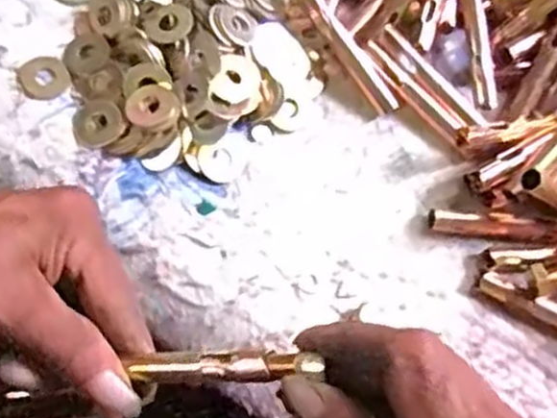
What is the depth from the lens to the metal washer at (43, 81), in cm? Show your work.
Opposite edges: (16, 79), (71, 79)
Physical size parallel to the image plane ≈ 2.8 cm
Apparent size = 71 - 16 = 55 px
Focal length ≈ 760 px
Depth = focal length * physical size / apparent size = 760 * 2.8 / 55 = 38.7 cm
